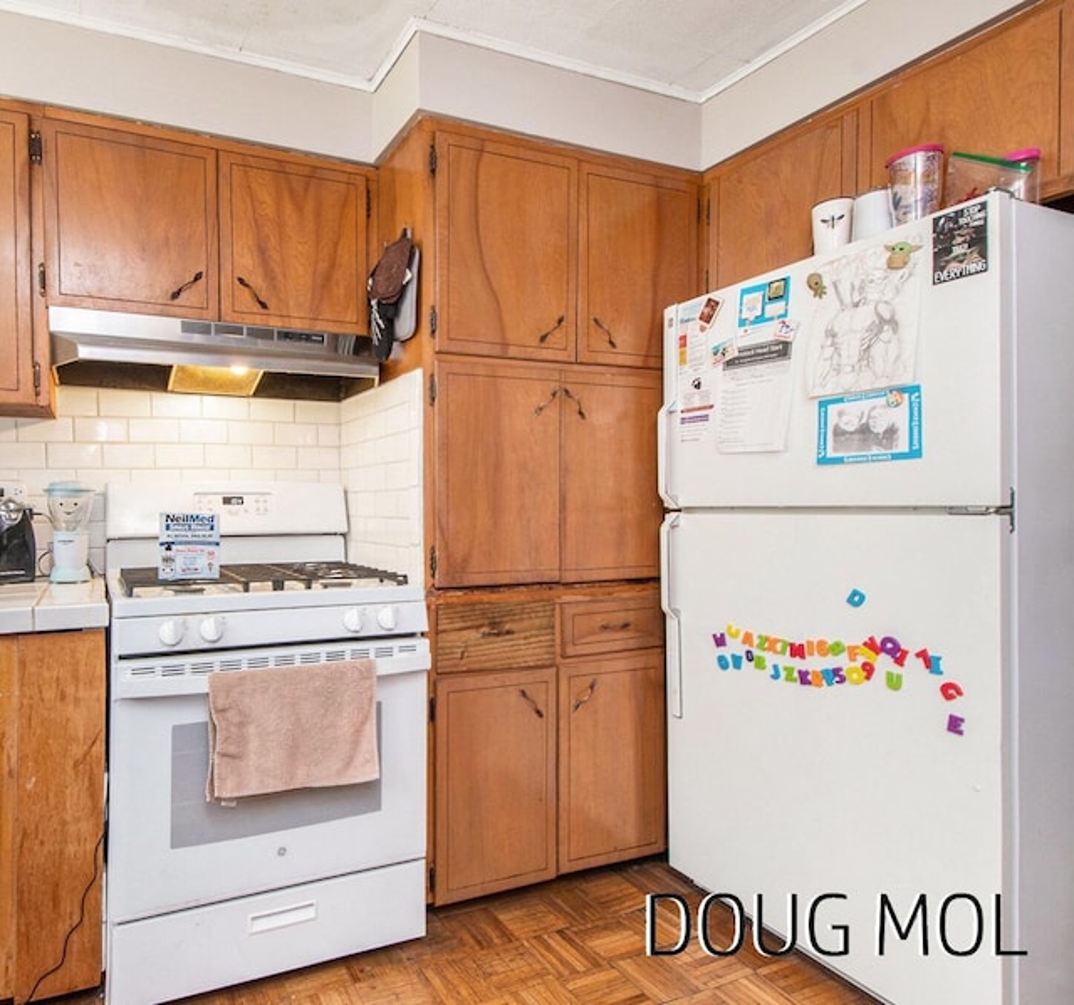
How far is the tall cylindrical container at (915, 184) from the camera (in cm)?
189.3
